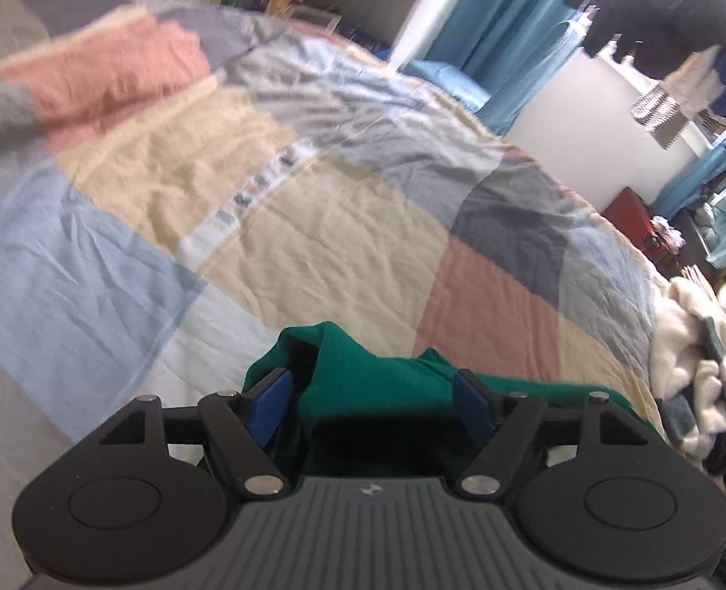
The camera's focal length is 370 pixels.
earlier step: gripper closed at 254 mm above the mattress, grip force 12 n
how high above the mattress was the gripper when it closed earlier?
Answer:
254 mm
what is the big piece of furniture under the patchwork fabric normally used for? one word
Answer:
sleeping
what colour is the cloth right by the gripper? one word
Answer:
green
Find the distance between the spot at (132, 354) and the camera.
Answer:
22.2 centimetres.
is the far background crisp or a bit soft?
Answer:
a bit soft and blurry
